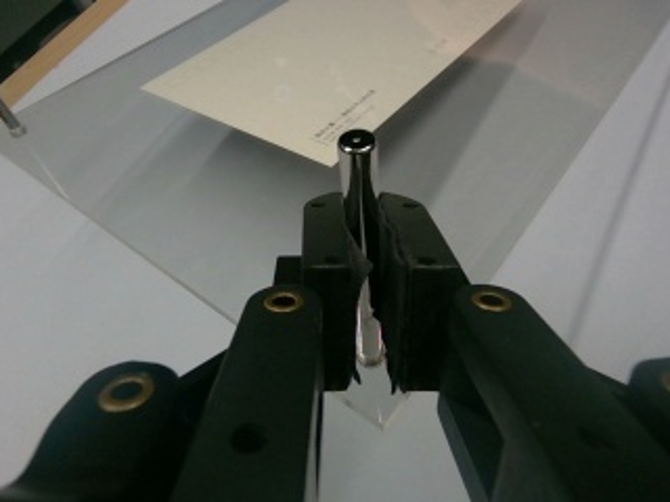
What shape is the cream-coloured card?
Flat and rectangular

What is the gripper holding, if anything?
A shiny metal pin

Would you say the upright shiny metal pin at column 354, row 157 or pixel column 520, row 160 is farther from the camera? Tell me briefly.
pixel column 520, row 160

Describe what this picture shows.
A black gripper holds a shiny metal pin upright between its jaws, with a clear plastic sheet and a cream card with small print on a pale surface beyond.

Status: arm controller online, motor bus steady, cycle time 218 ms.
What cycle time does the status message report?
The reported cycle time is 218 ms.

